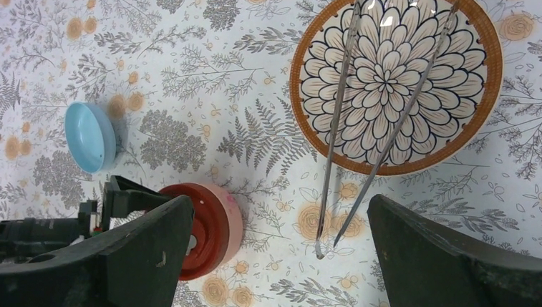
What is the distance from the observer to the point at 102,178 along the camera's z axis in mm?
512

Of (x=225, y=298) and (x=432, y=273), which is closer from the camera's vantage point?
(x=432, y=273)

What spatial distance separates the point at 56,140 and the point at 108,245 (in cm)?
58.6

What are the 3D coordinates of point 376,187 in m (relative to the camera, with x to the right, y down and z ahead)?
(0.118, 0.039, 0.343)

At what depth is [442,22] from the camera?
1.017 ft

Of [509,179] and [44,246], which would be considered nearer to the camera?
[44,246]

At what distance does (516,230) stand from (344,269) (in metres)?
0.177

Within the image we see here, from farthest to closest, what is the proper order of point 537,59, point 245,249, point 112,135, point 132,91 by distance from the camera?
point 132,91
point 112,135
point 245,249
point 537,59

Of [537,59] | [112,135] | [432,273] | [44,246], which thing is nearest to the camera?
[432,273]

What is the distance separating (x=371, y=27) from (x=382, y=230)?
28.6 cm

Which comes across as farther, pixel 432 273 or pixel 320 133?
pixel 320 133

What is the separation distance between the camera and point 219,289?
413 mm

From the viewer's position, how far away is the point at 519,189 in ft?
0.949

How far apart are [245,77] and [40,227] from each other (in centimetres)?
27.6

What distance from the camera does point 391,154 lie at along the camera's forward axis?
0.321 meters

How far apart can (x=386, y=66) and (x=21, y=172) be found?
0.665m

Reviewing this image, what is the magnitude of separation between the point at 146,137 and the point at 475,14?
442 mm

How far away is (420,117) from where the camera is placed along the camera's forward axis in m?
0.321

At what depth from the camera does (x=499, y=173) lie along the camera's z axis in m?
0.297

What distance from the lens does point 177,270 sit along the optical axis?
0.130m

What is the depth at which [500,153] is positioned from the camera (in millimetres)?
298

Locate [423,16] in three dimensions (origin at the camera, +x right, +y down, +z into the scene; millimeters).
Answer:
(159, -143, 319)

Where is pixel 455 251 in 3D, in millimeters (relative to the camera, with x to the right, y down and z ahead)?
(48, 25, 77)
